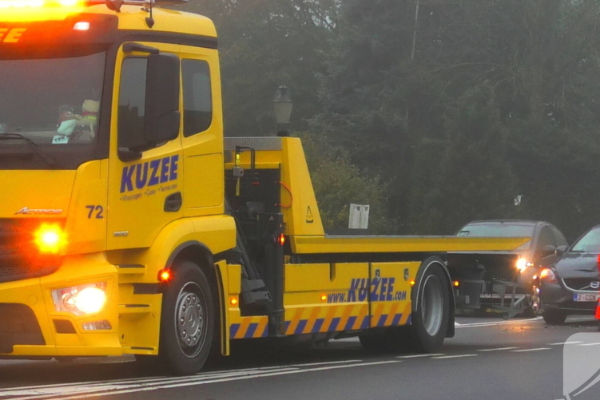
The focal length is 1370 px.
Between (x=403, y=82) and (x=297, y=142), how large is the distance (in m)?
34.5

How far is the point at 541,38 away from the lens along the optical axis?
47501mm

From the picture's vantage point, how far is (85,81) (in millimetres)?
10997

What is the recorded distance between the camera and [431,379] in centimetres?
1241

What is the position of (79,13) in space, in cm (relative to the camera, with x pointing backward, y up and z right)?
(-1121, 152, -180)

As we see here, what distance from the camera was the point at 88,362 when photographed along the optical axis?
14.1m

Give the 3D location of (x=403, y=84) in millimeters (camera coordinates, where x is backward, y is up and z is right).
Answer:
(-47799, 4050, 3602)

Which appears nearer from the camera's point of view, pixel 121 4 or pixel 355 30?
pixel 121 4

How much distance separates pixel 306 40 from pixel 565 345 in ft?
155

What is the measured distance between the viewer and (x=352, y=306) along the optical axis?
14.4 meters

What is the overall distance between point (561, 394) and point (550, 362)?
2.96 metres

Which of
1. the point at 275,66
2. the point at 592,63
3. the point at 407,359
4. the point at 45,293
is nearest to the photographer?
the point at 45,293

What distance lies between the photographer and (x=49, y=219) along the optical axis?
10.7 meters

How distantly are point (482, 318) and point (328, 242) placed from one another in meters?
9.91

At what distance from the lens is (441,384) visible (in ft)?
39.3

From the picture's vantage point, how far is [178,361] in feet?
38.2

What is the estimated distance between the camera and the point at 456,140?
141 feet

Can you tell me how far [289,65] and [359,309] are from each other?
47703 mm

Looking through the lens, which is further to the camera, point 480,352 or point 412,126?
point 412,126

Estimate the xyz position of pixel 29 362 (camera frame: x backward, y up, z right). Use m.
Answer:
(-14.18, -1.68, -2.77)

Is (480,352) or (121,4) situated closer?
(121,4)

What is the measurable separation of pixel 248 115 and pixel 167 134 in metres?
50.2

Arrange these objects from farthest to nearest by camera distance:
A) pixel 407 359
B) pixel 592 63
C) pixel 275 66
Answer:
pixel 275 66, pixel 592 63, pixel 407 359
